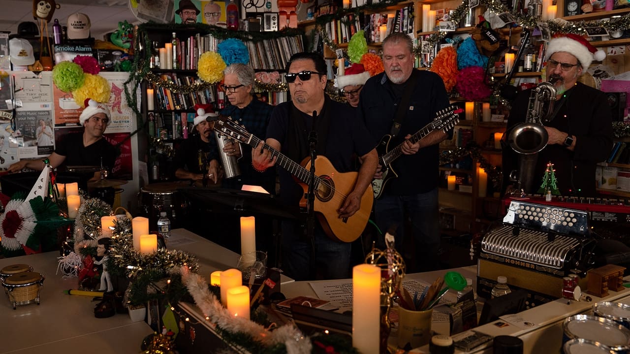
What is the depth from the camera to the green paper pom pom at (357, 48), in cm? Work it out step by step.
Edge pixels: (358, 31), (358, 63)
Actual size across the line of sight ≈ 36.3 cm
Size in the image = 63 − 31 = 32 px
Focal length ≈ 550 px
Depth = focal length × actual size / size in the image = 550 × 36.3 / 32 = 623.9 cm
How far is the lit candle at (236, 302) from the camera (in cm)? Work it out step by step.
Edge pixels: (241, 285), (241, 318)
Actual size across the line of sight ≈ 8.8 cm
Size in the image = 318 − 285 = 33 px
Depth = focal length × actual size / size in the image = 550 × 8.8 / 33 = 146.7 cm
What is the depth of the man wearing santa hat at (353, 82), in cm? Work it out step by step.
Edge pixels: (362, 64), (346, 102)
Actual size across the line of sight ≈ 35.9 cm
Size in the image = √((362 − 346)² + (102 − 64)²) = 41 px
Depth = focal length × actual size / size in the image = 550 × 35.9 / 41 = 481.6 cm
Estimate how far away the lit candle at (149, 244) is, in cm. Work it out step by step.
Edge pixels: (148, 234), (148, 254)
Actual size across the line of sight ≈ 7.3 cm
Size in the image = 254 − 234 = 20 px
Depth = focal length × actual size / size in the image = 550 × 7.3 / 20 = 200.8 cm
